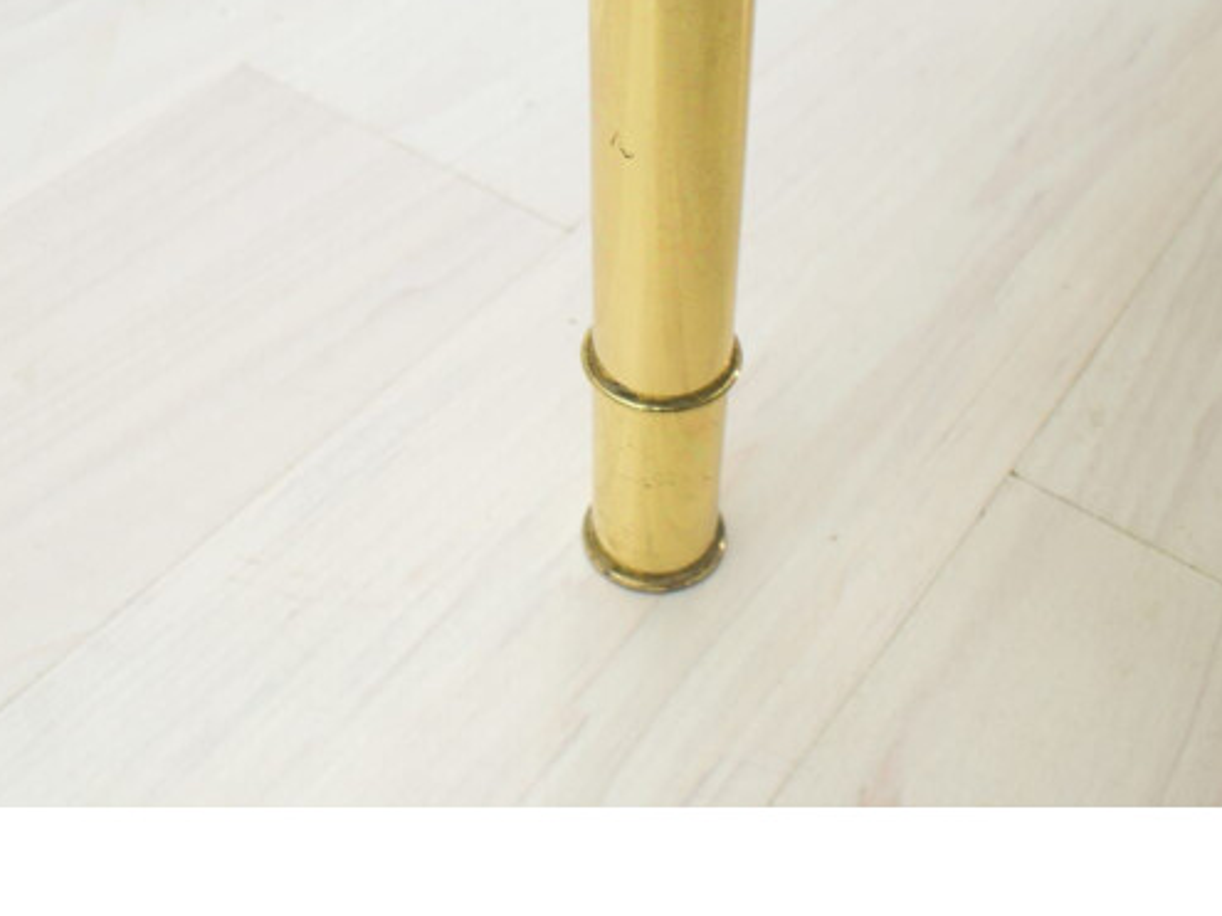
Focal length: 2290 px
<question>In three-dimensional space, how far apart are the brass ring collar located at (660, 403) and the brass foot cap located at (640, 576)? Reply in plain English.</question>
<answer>As the crow flies, the brass ring collar located at (660, 403) to the brass foot cap located at (640, 576) is 5.3 cm.</answer>
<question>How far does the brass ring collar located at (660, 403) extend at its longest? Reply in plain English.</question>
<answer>Based on the photo, the length of the brass ring collar located at (660, 403) is estimated at 2.7 cm.</answer>
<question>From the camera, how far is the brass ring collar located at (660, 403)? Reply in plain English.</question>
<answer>The brass ring collar located at (660, 403) sits 42.1 cm from the camera.</answer>
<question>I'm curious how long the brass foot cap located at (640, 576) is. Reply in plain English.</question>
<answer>A ruler laid along the brass foot cap located at (640, 576) would read about 2.5 cm.</answer>
